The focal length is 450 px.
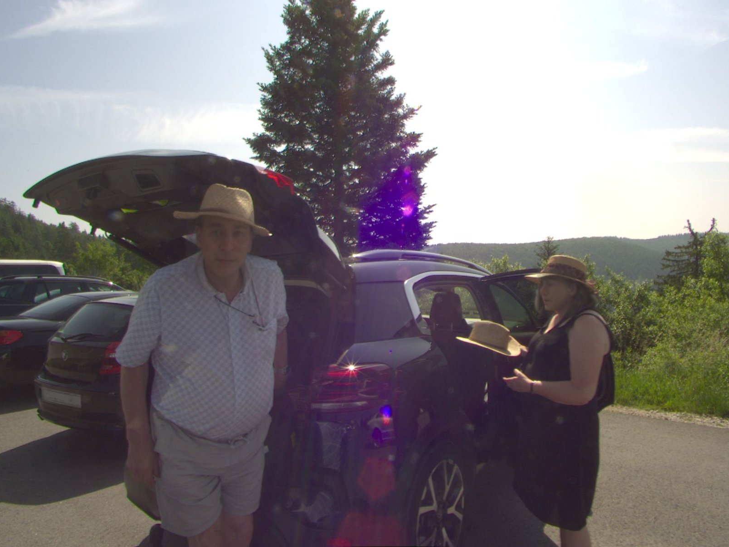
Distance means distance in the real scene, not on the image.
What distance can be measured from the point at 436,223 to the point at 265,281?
12.4m

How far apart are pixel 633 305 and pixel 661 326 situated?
11.1 feet

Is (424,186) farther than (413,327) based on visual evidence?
Yes

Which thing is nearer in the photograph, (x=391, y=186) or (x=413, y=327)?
(x=413, y=327)

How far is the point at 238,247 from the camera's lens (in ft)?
5.56

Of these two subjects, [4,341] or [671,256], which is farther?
[671,256]

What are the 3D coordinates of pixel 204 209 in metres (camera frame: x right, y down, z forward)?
(-0.46, -0.18, 1.34)

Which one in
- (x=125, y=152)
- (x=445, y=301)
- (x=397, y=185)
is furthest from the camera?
(x=397, y=185)

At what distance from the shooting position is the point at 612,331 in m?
1.79

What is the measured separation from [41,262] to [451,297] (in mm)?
41802

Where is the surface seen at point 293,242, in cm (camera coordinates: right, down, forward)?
(-28, -12, 182)

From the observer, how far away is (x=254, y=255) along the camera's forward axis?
1.58 m

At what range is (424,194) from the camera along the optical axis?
1281 cm

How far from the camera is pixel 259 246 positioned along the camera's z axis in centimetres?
172

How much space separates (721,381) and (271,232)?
6889 mm

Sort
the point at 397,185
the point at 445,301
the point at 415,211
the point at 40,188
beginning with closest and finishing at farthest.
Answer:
1. the point at 40,188
2. the point at 445,301
3. the point at 415,211
4. the point at 397,185

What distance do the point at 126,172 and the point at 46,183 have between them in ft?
1.92

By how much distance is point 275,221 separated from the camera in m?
1.76

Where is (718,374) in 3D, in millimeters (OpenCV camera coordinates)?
(5131, 1407, 6151)

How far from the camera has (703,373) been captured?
5757mm

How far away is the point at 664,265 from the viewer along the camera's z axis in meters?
51.3

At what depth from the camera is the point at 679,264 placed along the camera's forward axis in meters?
50.8

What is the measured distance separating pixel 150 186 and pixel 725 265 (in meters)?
16.7
